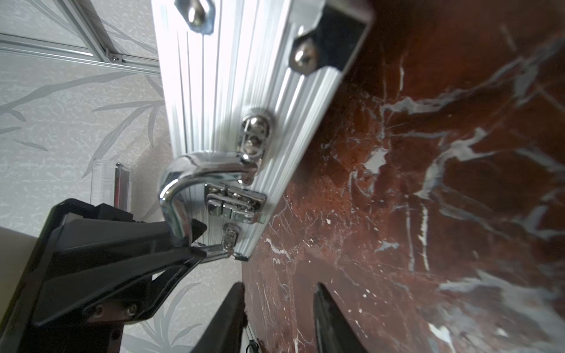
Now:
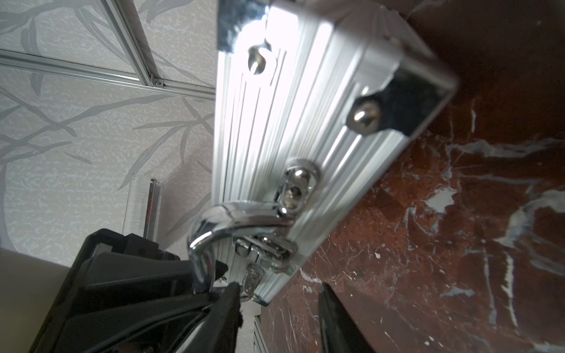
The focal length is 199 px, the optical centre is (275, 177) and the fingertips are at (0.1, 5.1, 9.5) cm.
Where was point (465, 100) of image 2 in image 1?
[395, 57]
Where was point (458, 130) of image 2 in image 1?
[390, 89]
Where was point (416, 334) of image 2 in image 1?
[357, 289]
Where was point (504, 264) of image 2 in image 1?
[421, 215]
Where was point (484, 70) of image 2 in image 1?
[411, 24]
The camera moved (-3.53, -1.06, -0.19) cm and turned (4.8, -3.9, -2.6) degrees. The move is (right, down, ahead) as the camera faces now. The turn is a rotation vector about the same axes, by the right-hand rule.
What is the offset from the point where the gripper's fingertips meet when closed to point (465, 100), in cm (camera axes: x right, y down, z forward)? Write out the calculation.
Match in image 1: (395, 57)
Lens distortion: small
Without the rotation = (395, 57) rotated by (-4.8, 3.9, 2.6) degrees = (413, 80)
Shift in x = 413 - 465 = -52 px
Pixels from centre = 413 - 275 = 138 px
Depth = (focal length * move right - pixels from centre * move ahead) / shift = (199 * (-3.53) - 138 * (-0.19)) / (-52) = (-702.47 - (-26.22)) / (-52) = -676.25 / (-52) = 13.0 cm
Right of the camera ~ 12.5 cm
Down from the camera ~ -4.7 cm
Offset = (right, down, depth) - fingertips = (12.5, -4.7, 13.0) - (0.1, 5.1, 9.5) = (12.4, -9.8, 3.5) cm
Between the fingers? no
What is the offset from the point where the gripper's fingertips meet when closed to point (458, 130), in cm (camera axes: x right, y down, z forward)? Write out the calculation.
Match in image 1: (390, 89)
Lens distortion: small
Without the rotation = (390, 89) rotated by (-4.8, 3.9, 2.6) degrees = (408, 111)
Shift in x = 408 - 458 = -50 px
Pixels from centre = 408 - 275 = 133 px
Depth = (focal length * move right - pixels from centre * move ahead) / shift = (199 * (-3.53) - 133 * (-0.19)) / (-50) = (-702.47 - (-25.27)) / (-50) = -677.2 / (-50) = 13.5 cm
Right of the camera ~ 12.5 cm
Down from the camera ~ -3.0 cm
Offset = (right, down, depth) - fingertips = (12.5, -3.0, 13.5) - (0.1, 5.1, 9.5) = (12.4, -8.1, 4.0) cm
Between the fingers? no
